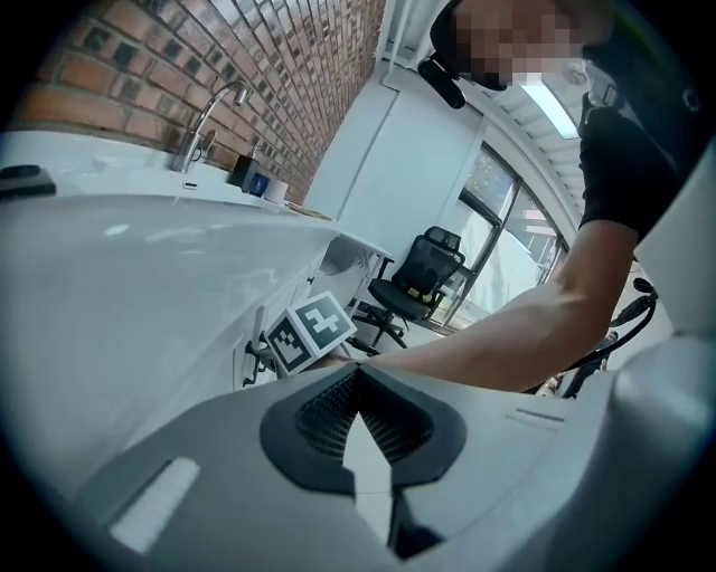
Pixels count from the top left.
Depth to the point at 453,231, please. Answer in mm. The point at 453,231 sits about 2010 mm away.
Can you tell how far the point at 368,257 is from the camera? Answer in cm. I'd say 131.6 cm.
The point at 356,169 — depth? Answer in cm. Looks like 145.4 cm.
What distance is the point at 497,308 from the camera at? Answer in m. It's about 2.449 m away.
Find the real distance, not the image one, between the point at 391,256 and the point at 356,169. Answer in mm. About 980 mm.
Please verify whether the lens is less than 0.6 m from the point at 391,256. no
